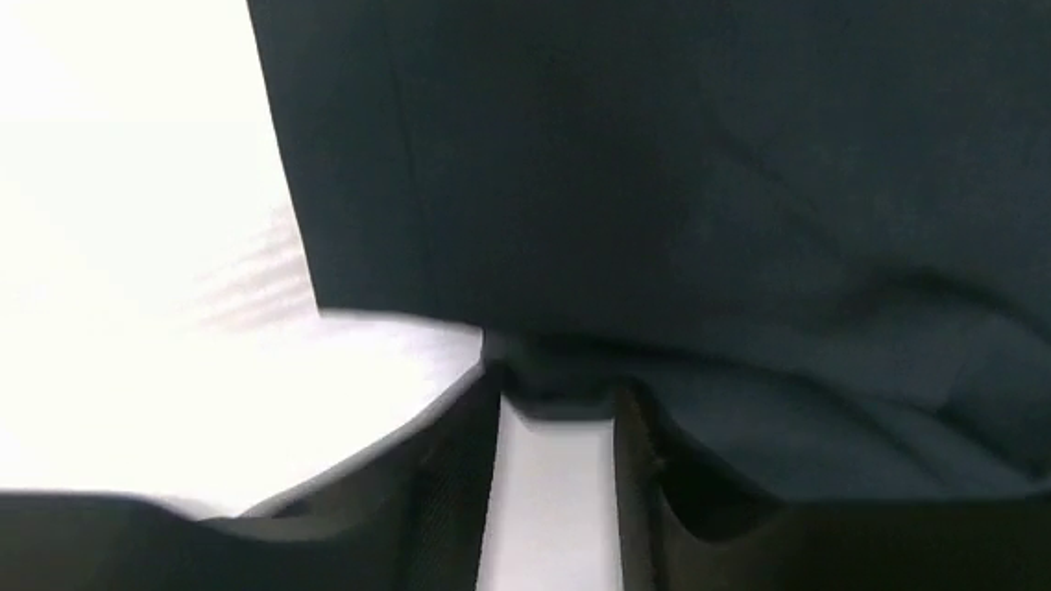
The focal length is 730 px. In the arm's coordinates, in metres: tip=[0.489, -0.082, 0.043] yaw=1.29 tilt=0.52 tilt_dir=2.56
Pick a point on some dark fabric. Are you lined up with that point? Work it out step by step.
Dark fabric: pixel (780, 132)
Spot straight below the gripper: (544, 343)
Offset right in the image ≈ 0.052 m
Offset up in the image ≈ 0.045 m
Image right, in the arm's axes = (cos(yaw), sin(yaw)) = (cos(1.29), sin(1.29)) = (0.277, 0.961)
Image up, in the arm's axes = (-sin(yaw), cos(yaw)) = (-0.961, 0.277)
Move = offset right · image right + offset up · image up = 0.052 · (0.277, 0.961) + 0.045 · (-0.961, 0.277) = (-0.029, 0.062) m
New position = tip + move = (0.489, -0.082) + (-0.029, 0.062) = (0.460, -0.020) m
Length of the move = √((-0.029)² + 0.062²) = 0.068 m
Lined up (within 0.02 m)? 0.068 ≥ 0.02, so no
